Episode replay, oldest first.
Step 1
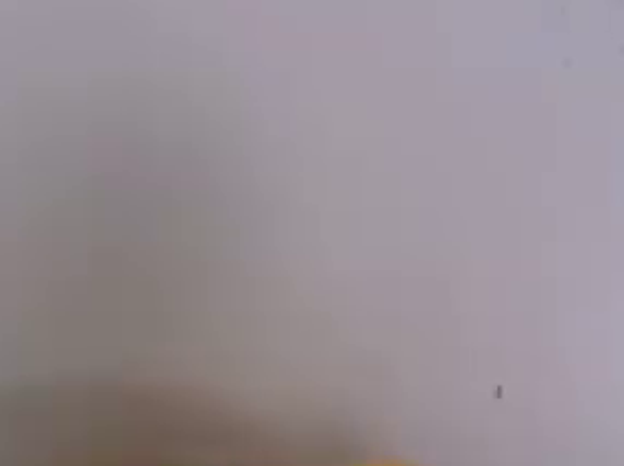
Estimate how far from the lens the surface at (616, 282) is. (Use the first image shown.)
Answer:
About 11.2 centimeters from the camera.
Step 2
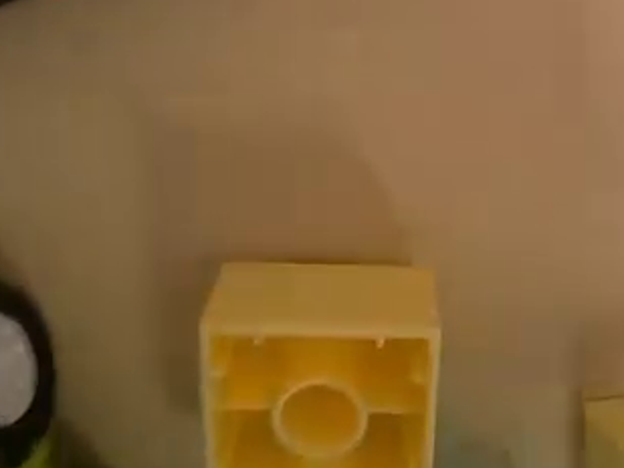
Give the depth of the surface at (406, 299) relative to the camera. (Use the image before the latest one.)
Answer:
Close to 10.6 centimeters.
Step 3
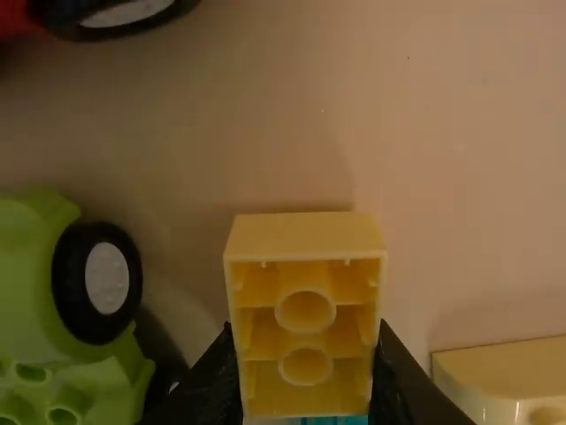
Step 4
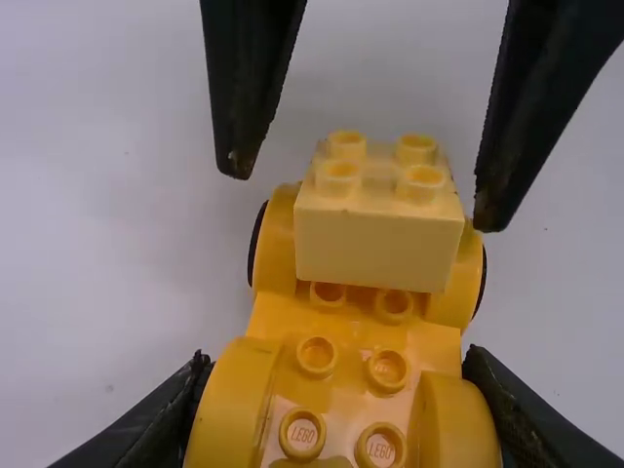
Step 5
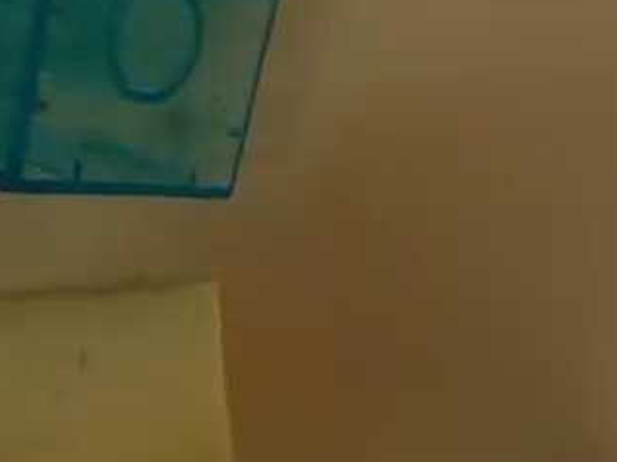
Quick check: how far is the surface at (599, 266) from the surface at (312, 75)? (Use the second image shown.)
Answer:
About 5.6 centimeters, straight-line.
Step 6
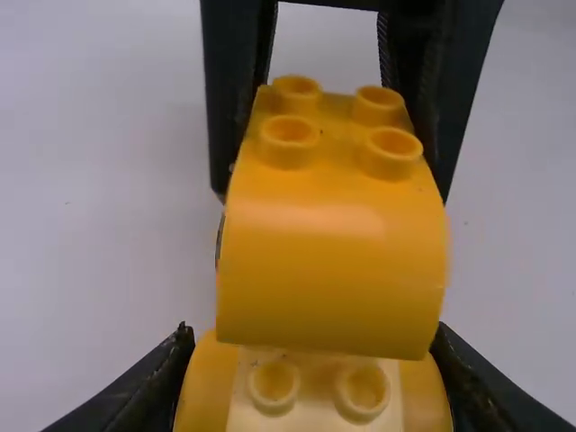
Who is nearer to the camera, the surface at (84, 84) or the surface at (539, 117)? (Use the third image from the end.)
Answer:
The closer one is the surface at (539, 117).
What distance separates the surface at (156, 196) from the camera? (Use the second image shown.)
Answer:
Around 12.9 centimeters.
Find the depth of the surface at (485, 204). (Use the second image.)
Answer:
12.5 centimeters, roughly.
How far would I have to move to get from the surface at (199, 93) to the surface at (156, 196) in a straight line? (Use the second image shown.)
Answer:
About 1.9 centimeters apart.
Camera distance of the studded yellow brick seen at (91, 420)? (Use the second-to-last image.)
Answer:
It's about 8.9 centimeters away.
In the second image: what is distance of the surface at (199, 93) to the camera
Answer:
Maybe 12.2 centimeters.
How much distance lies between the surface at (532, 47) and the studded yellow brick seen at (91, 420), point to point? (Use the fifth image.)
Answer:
Roughly 7.1 centimeters.
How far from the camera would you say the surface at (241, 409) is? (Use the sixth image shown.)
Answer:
I'd say 6.3 centimeters.
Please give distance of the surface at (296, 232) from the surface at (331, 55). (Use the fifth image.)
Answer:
Approximately 2.3 centimeters.
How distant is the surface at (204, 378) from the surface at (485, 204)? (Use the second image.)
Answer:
The distance is about 5.0 centimeters.
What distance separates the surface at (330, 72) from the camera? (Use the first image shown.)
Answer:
Estimated at 10.3 centimeters.
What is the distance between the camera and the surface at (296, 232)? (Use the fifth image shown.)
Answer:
9.9 centimeters from the camera.
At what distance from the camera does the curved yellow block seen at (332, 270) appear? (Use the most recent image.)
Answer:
Close to 5.1 centimeters.
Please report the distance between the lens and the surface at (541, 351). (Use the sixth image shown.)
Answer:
It's about 11.3 centimeters away.
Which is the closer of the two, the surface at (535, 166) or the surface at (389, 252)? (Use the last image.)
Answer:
Pretty sure it's the surface at (389, 252).
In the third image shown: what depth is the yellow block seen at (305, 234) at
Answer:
It's about 7.7 centimeters away.
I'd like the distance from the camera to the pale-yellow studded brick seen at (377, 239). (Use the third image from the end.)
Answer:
7.8 centimeters or so.
